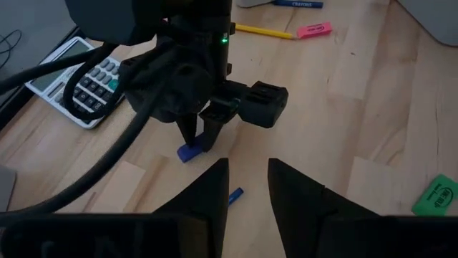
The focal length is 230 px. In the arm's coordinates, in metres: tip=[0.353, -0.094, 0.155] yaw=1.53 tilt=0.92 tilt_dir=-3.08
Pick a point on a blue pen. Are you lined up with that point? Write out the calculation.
Blue pen: pixel (237, 193)
Spot straight below the gripper: (261, 230)
Error right in the image ≈ -0.025 m
Error up in the image ≈ 0.039 m
Image right, in the arm's axes = (cos(yaw), sin(yaw)) = (cos(1.53), sin(1.53)) = (0.041, 0.999)
Image up, in the arm's axes = (-sin(yaw), cos(yaw)) = (-0.999, 0.041)
Move = error right * image right + error up * image up = -0.025 * (0.041, 0.999) + 0.039 * (-0.999, 0.041) = (-0.040, -0.023) m
New position = tip + move = (0.353, -0.094) + (-0.040, -0.023) = (0.313, -0.117) m
Length of the move = sqrt((-0.040)^2 + (-0.023)^2) = 0.046 m
Lined up (within 0.02 m)? 0.046 >= 0.02, so no
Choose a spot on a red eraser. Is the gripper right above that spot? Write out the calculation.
Red eraser: pixel (308, 31)
Spot straight below the gripper: (261, 230)
Error right in the image ≈ 0.092 m
Error up in the image ≈ 0.279 m
Image right, in the arm's axes = (cos(yaw), sin(yaw)) = (cos(1.53), sin(1.53)) = (0.041, 0.999)
Image up, in the arm's axes = (-sin(yaw), cos(yaw)) = (-0.999, 0.041)
Move = error right * image right + error up * image up = 0.092 * (0.041, 0.999) + 0.279 * (-0.999, 0.041) = (-0.275, 0.103) m
New position = tip + move = (0.353, -0.094) + (-0.275, 0.103) = (0.078, 0.009) m
Length of the move = sqrt((-0.275)^2 + 0.103^2) = 0.294 m
Lined up (within 0.02 m)? 0.294 >= 0.02, so no
